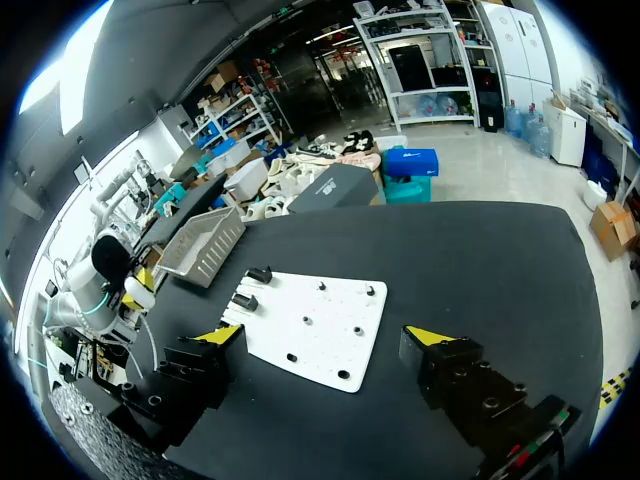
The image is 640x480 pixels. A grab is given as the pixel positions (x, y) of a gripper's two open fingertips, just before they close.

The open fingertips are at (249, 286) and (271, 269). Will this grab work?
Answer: Yes

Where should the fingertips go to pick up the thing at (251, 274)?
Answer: [[251, 288], [272, 268]]

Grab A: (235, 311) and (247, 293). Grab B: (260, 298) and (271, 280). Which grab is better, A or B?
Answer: A

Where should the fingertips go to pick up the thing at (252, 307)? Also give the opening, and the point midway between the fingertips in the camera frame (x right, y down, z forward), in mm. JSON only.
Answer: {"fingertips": [[233, 306], [266, 305]], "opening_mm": 88, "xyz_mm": [-138, 101, 360]}

